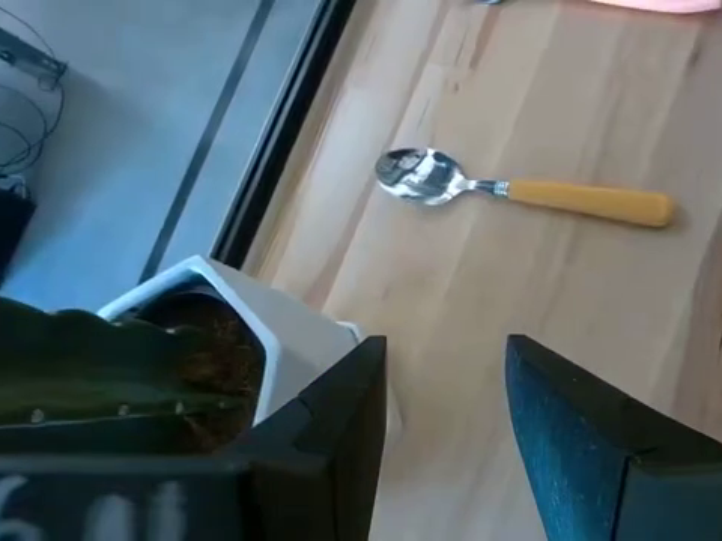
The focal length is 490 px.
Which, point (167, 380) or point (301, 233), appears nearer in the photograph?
point (167, 380)

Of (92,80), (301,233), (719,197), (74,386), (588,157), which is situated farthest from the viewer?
(92,80)

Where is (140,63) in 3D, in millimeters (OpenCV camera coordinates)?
(-999, -945, 2325)

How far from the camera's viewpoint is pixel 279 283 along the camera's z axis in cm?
40.3

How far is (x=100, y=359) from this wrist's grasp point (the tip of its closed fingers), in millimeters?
165

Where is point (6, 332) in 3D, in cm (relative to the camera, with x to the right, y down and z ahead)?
(-12.6, 2.2, 18.5)

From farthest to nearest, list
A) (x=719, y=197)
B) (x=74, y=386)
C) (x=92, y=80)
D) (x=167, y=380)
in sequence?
1. (x=92, y=80)
2. (x=719, y=197)
3. (x=167, y=380)
4. (x=74, y=386)

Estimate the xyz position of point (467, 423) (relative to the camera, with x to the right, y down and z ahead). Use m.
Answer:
(0.066, 0.094, 0.295)

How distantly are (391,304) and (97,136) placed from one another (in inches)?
96.72

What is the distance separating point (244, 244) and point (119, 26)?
8.582 ft

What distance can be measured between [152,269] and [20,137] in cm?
144.3

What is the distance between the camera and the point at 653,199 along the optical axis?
26.3 cm

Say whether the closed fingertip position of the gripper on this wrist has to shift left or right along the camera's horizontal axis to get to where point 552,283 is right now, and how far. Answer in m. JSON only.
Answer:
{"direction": "right", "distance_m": 0.096}

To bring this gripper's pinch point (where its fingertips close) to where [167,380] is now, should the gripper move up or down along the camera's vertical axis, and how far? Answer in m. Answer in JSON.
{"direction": "down", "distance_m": 0.030}

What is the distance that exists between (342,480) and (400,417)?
26.7 cm

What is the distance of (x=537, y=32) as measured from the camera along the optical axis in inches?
13.12

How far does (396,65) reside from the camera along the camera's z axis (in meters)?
0.39

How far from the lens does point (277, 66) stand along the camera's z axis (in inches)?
71.78

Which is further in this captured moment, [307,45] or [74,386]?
[307,45]

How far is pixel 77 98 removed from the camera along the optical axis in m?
2.54

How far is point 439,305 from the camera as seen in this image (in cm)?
32.3

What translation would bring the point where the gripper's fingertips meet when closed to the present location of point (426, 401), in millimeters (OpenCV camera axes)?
(22, 65, 205)

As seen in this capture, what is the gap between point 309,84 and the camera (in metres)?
0.43

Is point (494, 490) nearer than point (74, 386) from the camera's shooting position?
No

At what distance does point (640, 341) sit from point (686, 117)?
135 mm

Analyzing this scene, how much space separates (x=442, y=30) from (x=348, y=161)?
12.6cm

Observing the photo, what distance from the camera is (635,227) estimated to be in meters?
0.27
